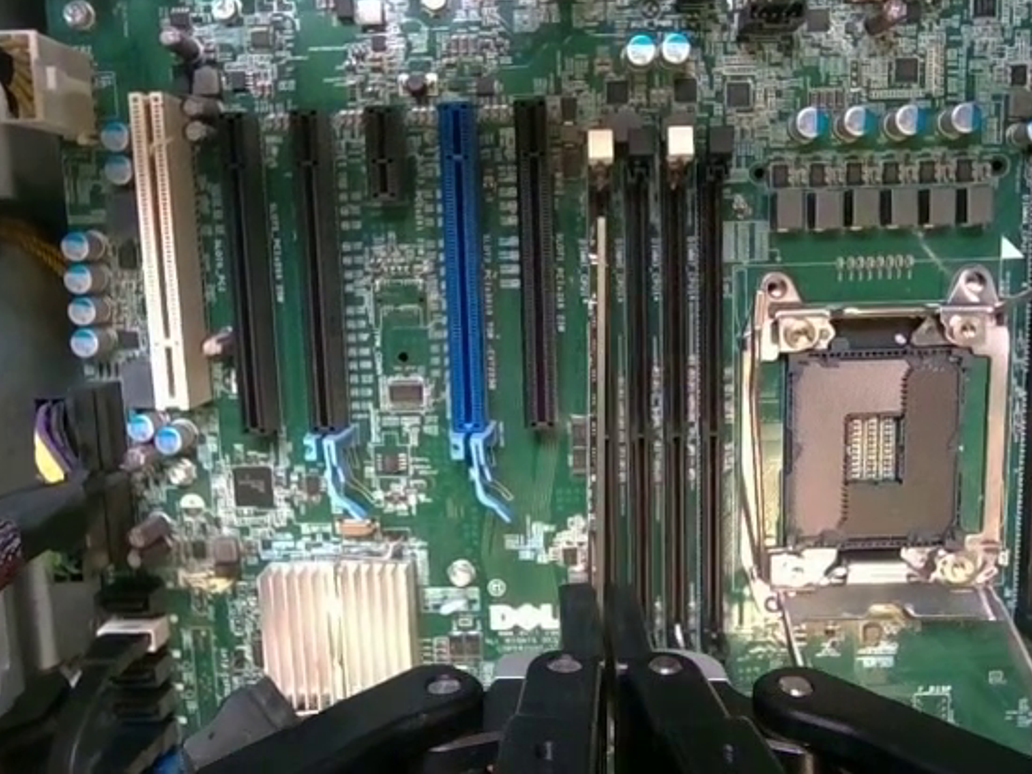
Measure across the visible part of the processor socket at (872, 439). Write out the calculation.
Actual size: about 8.1 cm
Edge pixels: (869, 306), (876, 584)
Size in pixels = sqrt((876 - 869)^2 + (584 - 306)^2) = 278 px
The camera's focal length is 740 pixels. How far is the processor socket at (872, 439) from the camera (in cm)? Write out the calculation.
Distance from the camera = focal length * actual size / size in pixels = 740 * 8.1 / 278 = 21.6 cm
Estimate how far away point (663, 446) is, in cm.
21.4
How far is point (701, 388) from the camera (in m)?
0.213
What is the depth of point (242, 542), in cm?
22.3
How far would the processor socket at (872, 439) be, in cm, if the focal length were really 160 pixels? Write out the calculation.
Distance from the camera = focal length * actual size / size in pixels = 160 * 8.1 / 278 = 4.7 cm
